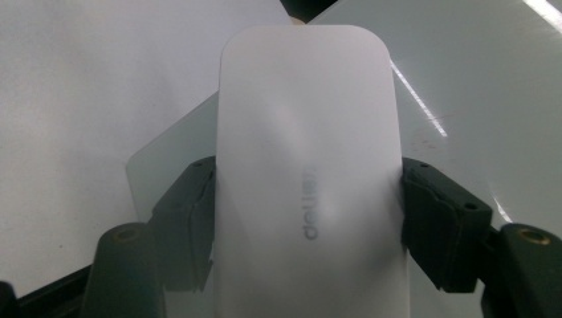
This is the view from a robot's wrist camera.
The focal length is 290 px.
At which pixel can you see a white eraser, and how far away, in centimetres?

<308, 171>, 9 cm

